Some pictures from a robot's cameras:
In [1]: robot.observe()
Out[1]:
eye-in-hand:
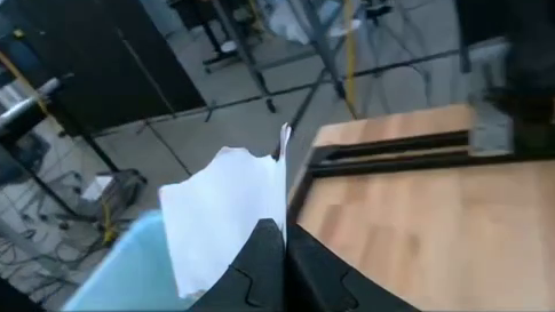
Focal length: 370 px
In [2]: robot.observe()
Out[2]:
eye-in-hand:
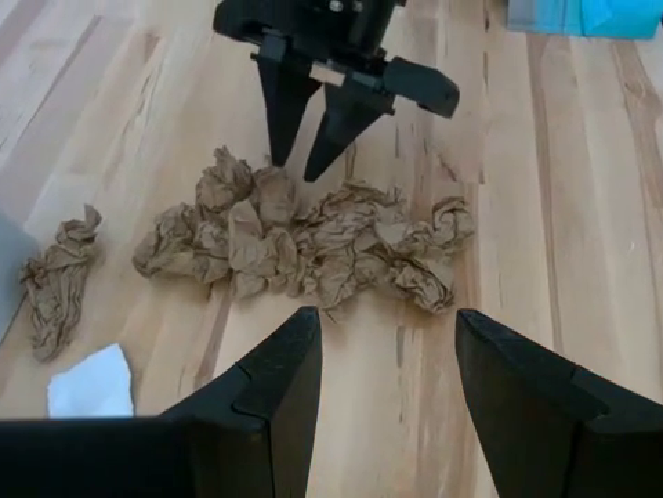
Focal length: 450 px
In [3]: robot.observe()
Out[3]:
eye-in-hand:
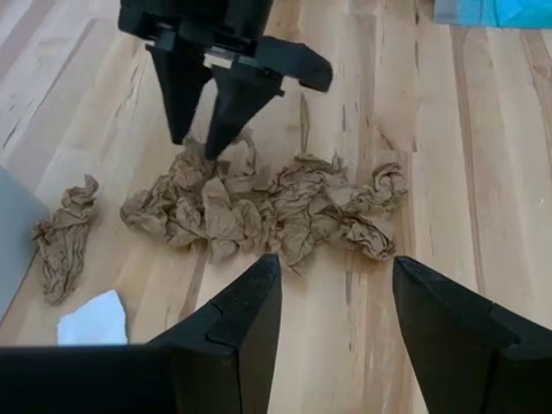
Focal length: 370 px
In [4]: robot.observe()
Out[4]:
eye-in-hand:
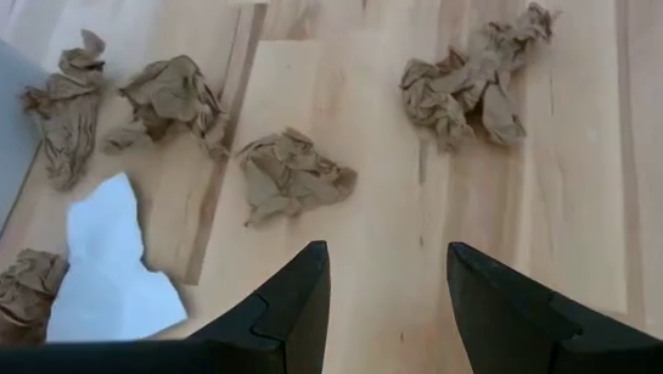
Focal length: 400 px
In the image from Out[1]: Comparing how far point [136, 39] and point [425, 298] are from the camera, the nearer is point [425, 298].
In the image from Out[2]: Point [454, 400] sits 0.9 ft from the camera.
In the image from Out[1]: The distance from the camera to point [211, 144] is 9.9 ft.
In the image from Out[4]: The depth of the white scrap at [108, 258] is 0.8 ft.
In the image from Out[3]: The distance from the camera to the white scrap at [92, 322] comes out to 1.0 ft.
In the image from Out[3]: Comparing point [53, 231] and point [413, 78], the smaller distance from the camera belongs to point [53, 231].
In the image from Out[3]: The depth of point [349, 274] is 1.0 ft.
